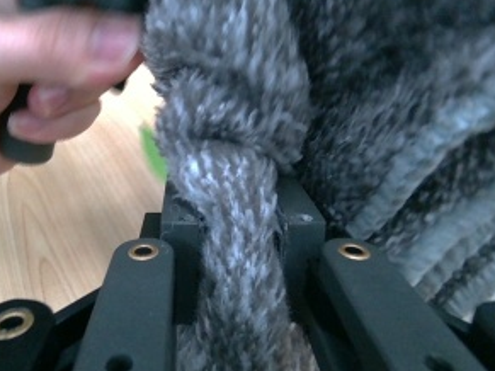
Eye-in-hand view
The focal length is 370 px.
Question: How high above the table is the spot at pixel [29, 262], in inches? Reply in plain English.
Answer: Its height is 0.0 inches.

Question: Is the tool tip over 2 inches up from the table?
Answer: Yes

